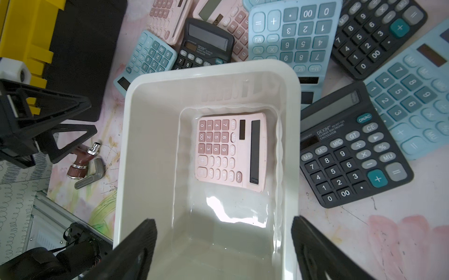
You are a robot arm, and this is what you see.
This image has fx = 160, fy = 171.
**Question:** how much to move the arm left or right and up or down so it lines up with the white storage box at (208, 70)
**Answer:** 17mm to the left, then 71mm up

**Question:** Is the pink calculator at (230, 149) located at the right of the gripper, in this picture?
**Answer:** yes

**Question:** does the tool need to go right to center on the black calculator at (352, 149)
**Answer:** yes

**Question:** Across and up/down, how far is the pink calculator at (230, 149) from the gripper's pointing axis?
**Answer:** 13mm to the right, then 58mm down

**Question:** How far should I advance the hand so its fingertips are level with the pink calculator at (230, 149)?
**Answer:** 181mm

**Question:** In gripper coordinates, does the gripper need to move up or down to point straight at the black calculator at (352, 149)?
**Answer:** down

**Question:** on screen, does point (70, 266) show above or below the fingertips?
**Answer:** below

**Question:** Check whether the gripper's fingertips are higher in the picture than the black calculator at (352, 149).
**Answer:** no

